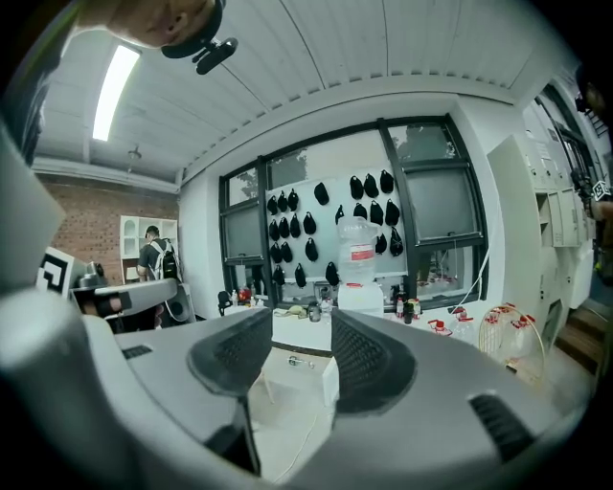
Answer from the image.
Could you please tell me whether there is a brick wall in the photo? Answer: Yes, there is.
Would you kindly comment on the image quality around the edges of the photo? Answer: The edges are dark and strongly distorted, as with a fisheye lens.
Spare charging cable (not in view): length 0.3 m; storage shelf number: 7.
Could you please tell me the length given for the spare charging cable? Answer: The spare charging cable's length is given as 0.3 m.
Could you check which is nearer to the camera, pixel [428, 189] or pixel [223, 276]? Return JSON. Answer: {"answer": "pixel [428, 189]"}
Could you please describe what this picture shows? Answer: It is a wide-angle view past a gripper's two dark fingers into a white-walled room, with rows of black items hanging in front of a window, a large clear water bottle upside down on a dispenser, and a person with a backpack on the left.
